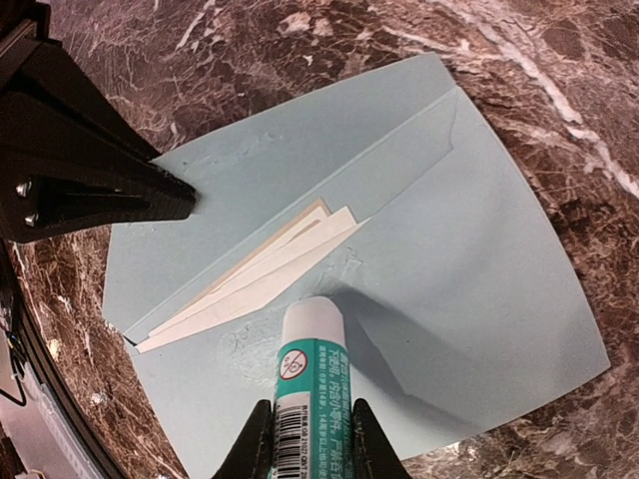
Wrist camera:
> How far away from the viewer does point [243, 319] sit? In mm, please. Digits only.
141
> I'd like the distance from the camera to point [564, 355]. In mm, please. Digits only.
88
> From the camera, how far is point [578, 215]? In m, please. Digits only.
0.087
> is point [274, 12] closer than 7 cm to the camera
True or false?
false
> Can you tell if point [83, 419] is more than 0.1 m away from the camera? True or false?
true
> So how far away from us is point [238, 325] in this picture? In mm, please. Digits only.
143
